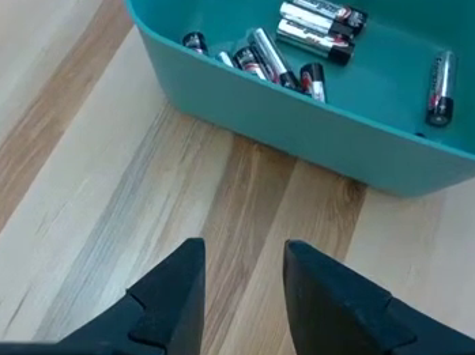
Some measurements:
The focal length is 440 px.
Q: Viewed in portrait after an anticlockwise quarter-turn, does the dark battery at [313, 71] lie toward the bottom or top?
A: top
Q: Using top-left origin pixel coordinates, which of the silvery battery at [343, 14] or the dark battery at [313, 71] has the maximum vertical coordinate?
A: the dark battery
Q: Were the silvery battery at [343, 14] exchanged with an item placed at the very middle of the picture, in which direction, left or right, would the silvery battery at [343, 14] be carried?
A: left
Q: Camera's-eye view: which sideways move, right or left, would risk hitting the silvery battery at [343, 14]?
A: right
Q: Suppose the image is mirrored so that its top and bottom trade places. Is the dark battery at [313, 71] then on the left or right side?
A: right
